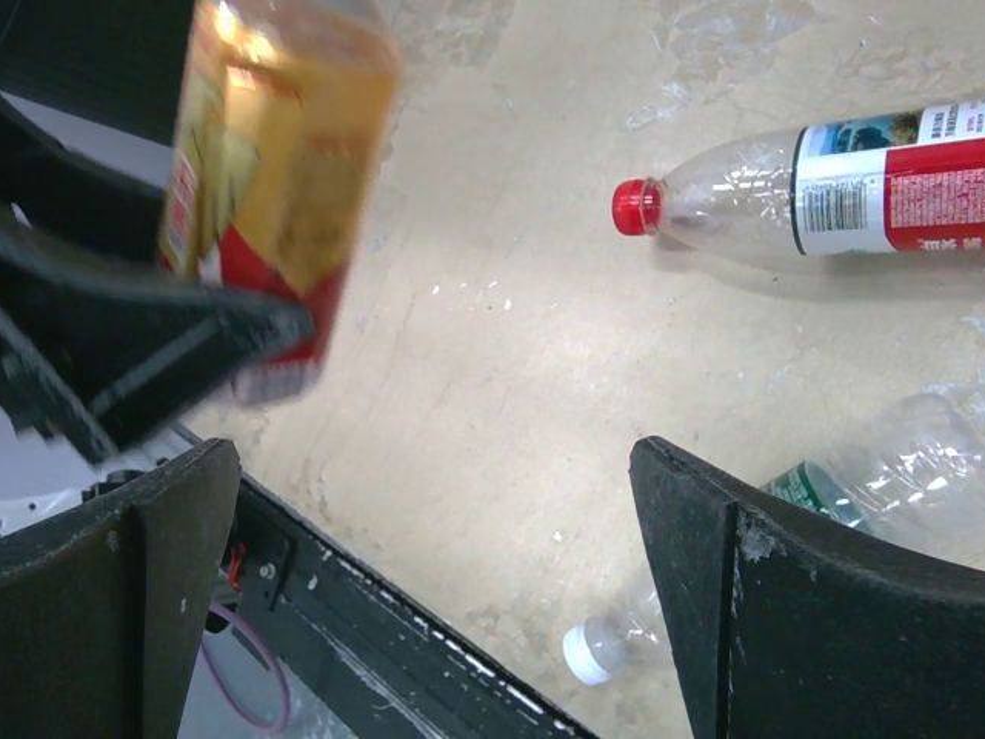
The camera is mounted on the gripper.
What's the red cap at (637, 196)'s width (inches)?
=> 1.1 inches
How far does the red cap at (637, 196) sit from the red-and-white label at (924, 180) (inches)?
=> 5.4 inches
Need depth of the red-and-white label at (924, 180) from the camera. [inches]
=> 10.8 inches
